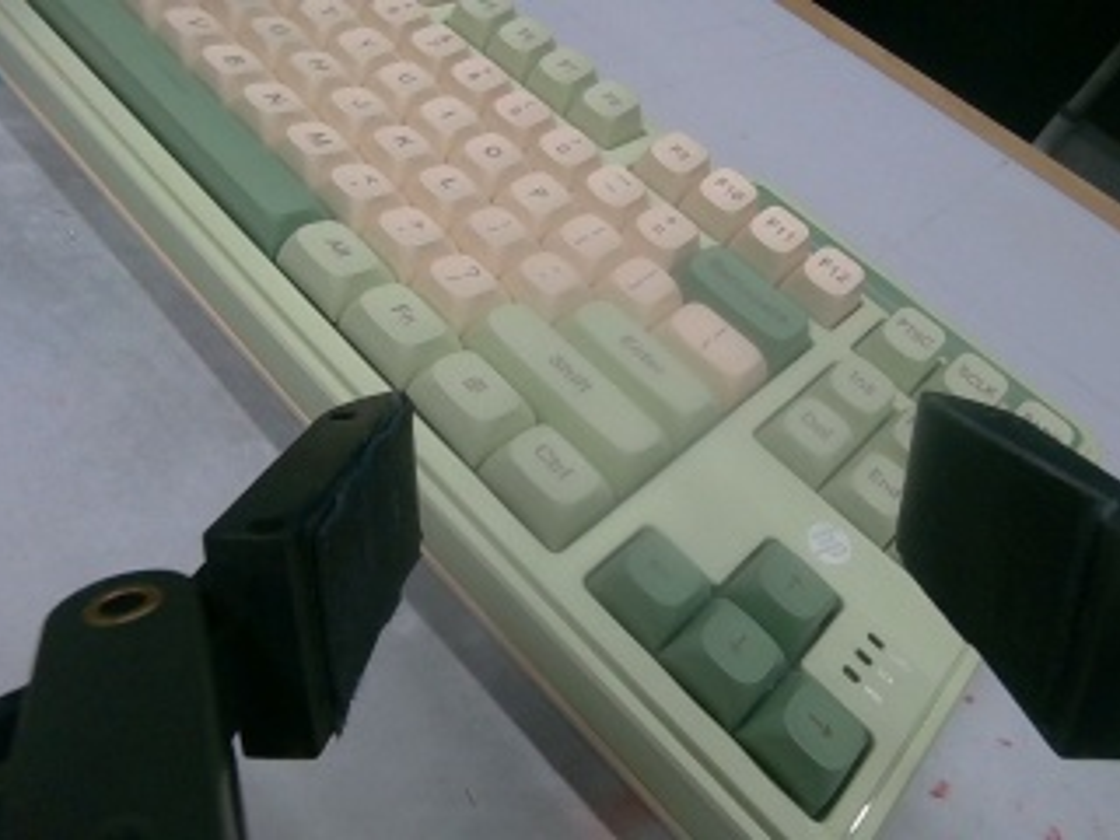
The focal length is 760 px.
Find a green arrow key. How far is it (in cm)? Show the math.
Location: (736, 638)
Edge pixels: (691, 626), (762, 698)
Size in pixels = √((762 - 691)² + (698 - 626)²) = 101 px
Real size ≈ 1.7 cm
Depth = focal length · real size / size in pixels = 760 · 1.7 / 101 = 12.8 cm
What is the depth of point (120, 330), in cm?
17.3
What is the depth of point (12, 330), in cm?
16.5
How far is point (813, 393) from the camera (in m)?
0.184
